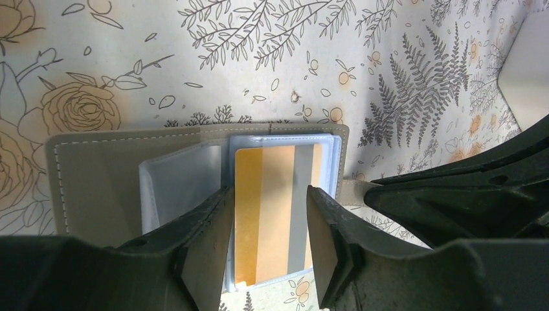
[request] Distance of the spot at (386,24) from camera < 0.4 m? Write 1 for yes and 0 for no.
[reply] 1
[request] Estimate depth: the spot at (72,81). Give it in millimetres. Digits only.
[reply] 108
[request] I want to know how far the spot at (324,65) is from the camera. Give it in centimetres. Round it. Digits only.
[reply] 17
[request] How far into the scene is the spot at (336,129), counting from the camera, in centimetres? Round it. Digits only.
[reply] 19
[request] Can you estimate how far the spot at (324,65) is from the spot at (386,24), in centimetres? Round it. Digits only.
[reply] 6
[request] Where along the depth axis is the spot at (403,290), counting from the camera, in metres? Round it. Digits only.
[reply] 0.05
